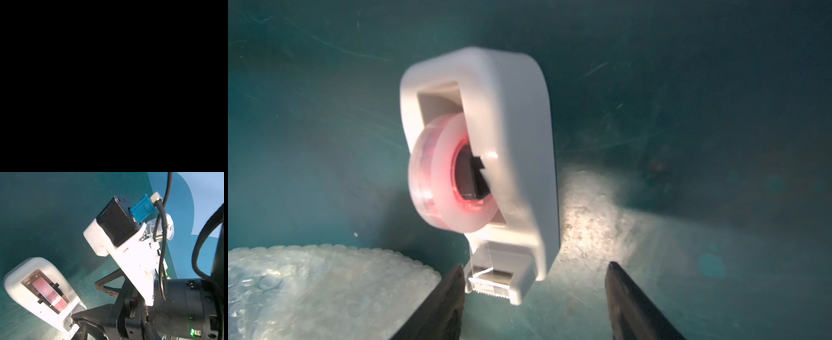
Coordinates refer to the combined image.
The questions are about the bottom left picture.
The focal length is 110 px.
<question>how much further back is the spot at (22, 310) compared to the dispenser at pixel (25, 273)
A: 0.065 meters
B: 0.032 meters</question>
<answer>B</answer>
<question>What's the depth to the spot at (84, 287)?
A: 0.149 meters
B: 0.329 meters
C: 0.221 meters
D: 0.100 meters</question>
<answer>C</answer>
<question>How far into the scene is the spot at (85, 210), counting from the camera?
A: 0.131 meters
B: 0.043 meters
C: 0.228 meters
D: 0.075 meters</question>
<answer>C</answer>
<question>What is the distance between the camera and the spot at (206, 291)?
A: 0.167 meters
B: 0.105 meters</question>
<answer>B</answer>
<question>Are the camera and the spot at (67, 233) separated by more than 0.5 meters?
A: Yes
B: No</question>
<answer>B</answer>
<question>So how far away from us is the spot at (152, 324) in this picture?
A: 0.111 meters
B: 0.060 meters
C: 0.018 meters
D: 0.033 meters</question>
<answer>A</answer>
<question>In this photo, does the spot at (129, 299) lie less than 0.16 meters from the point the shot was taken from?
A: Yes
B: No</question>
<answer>A</answer>
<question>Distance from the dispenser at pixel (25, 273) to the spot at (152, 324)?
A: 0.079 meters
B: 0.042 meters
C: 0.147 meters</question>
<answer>C</answer>
